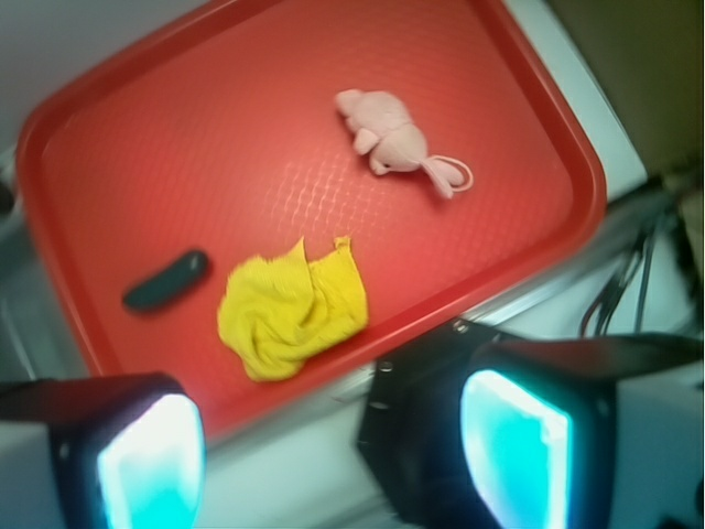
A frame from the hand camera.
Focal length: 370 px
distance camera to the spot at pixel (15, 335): 11.0 in
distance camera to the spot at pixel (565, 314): 10.1 in
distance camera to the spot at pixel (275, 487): 10.3 in
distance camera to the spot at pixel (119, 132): 11.0 in
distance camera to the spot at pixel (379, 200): 10.5 in
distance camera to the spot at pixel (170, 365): 10.6 in
